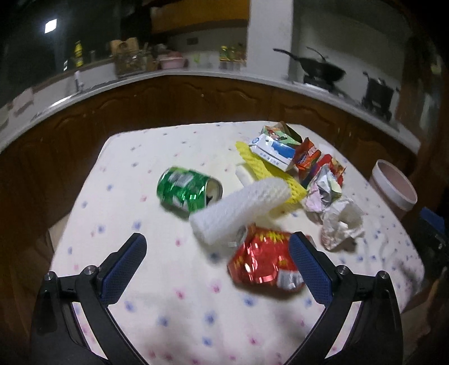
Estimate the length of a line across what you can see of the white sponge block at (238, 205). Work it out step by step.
Real size: about 3.5 cm
Endpoints: (232, 193), (248, 224)
Size in pixels = sqrt((248 - 232)^2 + (224 - 193)^2) = 35 px
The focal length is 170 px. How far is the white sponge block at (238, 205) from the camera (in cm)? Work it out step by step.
Depth = focal length * real size / size in pixels = 170 * 3.5 / 35 = 17.0 cm
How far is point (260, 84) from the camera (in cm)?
88.2
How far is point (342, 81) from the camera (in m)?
0.906
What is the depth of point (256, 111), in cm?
99.4
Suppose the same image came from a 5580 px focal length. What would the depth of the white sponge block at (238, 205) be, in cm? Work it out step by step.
Depth = focal length * real size / size in pixels = 5580 * 3.5 / 35 = 558.0 cm
